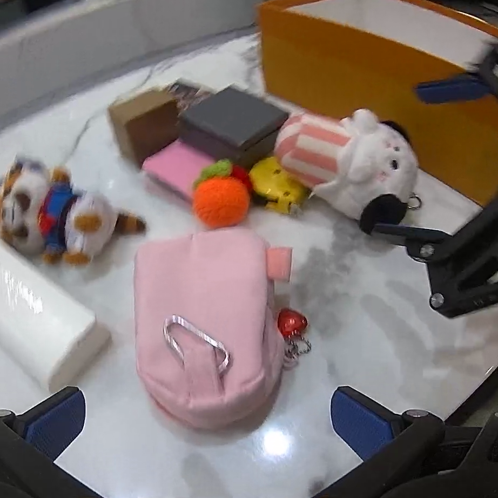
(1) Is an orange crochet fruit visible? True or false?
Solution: true
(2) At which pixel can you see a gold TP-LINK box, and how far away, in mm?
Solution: I'd need a view that shows the gold TP-LINK box, and this one doesn't.
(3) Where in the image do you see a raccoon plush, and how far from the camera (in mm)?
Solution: [50, 215], 304 millimetres
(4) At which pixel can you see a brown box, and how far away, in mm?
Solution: [148, 120], 353 millimetres
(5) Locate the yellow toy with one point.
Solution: [280, 184]
